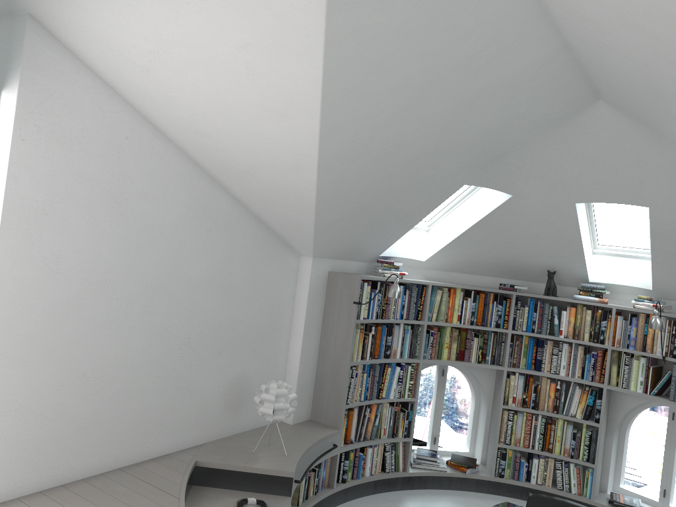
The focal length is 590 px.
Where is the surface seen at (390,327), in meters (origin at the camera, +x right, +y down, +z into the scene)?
(0.50, 0.87, 5.61)

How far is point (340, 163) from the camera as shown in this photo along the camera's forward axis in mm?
3589

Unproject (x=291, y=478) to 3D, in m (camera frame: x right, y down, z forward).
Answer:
(-0.32, 1.69, 4.08)

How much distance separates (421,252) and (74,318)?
3.50 meters

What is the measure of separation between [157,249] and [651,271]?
4397mm

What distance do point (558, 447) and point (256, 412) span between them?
306cm

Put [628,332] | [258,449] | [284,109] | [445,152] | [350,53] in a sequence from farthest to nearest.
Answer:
[628,332]
[258,449]
[445,152]
[284,109]
[350,53]

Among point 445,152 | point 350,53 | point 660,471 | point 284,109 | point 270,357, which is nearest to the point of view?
point 350,53

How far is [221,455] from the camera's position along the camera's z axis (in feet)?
13.8

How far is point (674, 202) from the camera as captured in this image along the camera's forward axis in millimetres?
4560

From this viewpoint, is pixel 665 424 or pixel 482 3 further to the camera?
pixel 665 424

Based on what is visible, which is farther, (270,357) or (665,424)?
(665,424)

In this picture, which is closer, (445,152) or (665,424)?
(445,152)

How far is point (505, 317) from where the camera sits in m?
6.00

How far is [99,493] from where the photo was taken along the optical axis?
3410mm

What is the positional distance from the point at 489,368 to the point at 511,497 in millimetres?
1305

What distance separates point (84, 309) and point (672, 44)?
3.24 metres

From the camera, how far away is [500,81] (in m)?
3.35

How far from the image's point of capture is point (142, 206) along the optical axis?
3753mm

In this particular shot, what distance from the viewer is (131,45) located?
118 inches

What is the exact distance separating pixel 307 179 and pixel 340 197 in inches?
16.8

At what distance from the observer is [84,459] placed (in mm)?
3568

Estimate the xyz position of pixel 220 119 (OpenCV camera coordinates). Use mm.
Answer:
(-680, -674, 3397)
